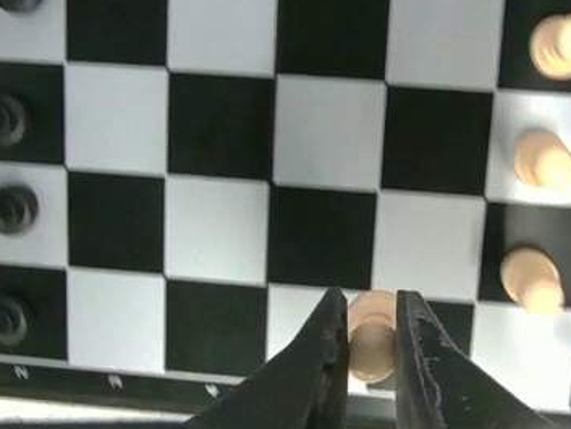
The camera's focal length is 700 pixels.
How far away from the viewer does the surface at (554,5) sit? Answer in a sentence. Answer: Looking through the camera, the surface at (554,5) is about 18.8 cm away.
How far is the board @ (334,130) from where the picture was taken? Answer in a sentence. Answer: The board @ (334,130) is at a depth of 20.6 cm.
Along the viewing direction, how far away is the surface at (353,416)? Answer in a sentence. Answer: The estimated depth of the surface at (353,416) from the camera is 22.1 cm.
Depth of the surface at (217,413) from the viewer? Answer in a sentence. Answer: The depth of the surface at (217,413) is 8.3 cm.
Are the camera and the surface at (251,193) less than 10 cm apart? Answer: nope
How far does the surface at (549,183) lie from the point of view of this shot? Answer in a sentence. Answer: The distance from the camera to the surface at (549,183) comes out to 17.2 cm.
